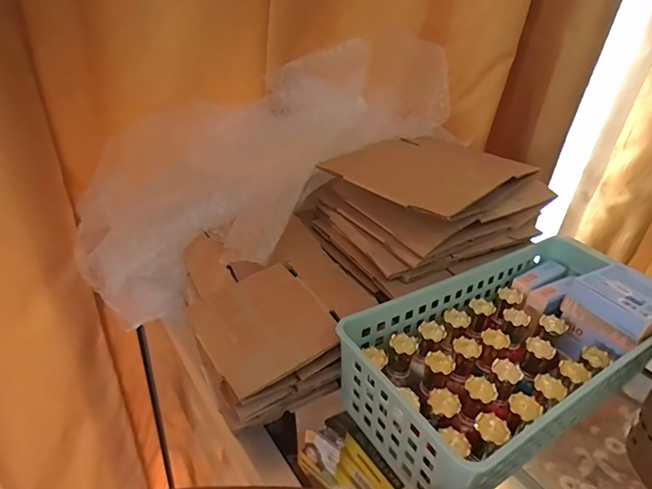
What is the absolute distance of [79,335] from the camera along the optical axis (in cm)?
53.2

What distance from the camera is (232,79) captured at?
54.9 cm

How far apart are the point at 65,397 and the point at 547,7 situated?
793mm

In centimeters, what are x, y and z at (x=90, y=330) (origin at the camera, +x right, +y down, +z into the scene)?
(-29.0, 10.7, 54.0)

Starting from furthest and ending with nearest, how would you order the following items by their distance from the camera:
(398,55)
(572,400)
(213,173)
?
(398,55)
(213,173)
(572,400)

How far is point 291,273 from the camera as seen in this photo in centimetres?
39.1

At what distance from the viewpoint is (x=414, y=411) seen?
0.936ft

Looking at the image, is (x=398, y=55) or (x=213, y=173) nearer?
(x=213, y=173)

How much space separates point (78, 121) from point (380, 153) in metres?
0.305

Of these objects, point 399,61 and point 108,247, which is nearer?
point 108,247

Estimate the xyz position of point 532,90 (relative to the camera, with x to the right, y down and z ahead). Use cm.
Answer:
(29.0, -21.7, 61.7)

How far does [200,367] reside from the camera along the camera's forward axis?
0.384 meters

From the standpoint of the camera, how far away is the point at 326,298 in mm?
368

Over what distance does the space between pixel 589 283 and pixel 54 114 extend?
48.2 cm

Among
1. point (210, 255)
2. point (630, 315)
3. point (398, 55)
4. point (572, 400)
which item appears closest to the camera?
point (572, 400)

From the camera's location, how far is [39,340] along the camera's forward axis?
50.5cm

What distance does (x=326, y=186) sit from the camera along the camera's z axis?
1.619 feet

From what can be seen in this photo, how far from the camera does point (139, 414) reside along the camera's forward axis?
0.717 meters

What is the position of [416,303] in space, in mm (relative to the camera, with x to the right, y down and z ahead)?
(76, 49, 369)

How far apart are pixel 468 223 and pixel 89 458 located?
0.574 metres

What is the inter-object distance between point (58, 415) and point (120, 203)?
284mm

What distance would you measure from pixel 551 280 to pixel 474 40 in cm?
34.1
